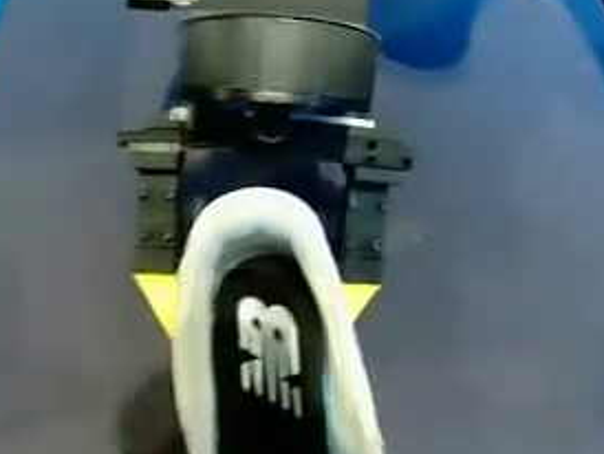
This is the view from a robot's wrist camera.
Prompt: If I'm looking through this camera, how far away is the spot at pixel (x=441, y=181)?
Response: Roughly 31.3 centimeters

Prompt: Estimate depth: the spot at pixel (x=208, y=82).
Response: Roughly 13.4 centimeters

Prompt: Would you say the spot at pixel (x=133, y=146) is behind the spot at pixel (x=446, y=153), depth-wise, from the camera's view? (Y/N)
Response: N

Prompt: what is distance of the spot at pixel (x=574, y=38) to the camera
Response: Roughly 40.2 centimeters

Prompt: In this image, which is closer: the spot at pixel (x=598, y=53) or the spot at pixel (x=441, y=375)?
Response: The spot at pixel (x=441, y=375)

